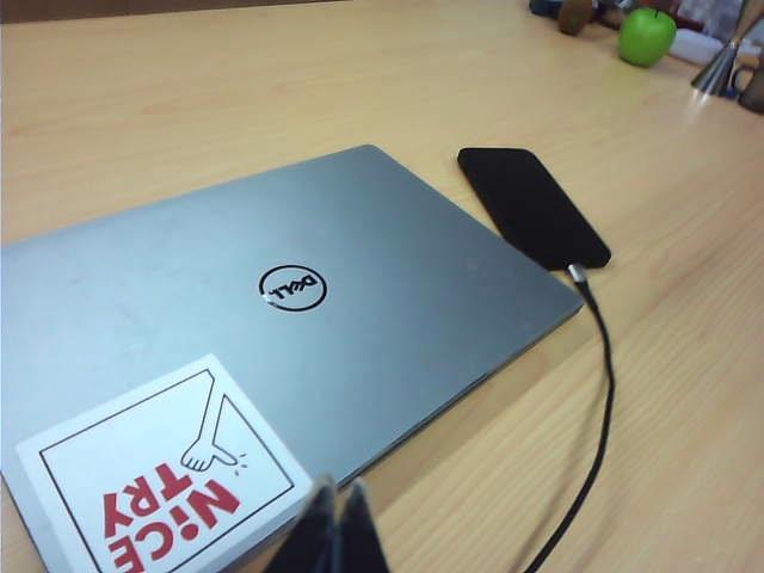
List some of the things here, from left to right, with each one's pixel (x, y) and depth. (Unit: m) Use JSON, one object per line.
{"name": "silver Dell laptop", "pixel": [170, 367], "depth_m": 0.270}
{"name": "black smartphone", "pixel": [522, 198], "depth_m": 0.469}
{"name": "green apple", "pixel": [646, 35], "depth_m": 0.800}
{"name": "metal jigger", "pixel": [714, 79], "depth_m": 0.796}

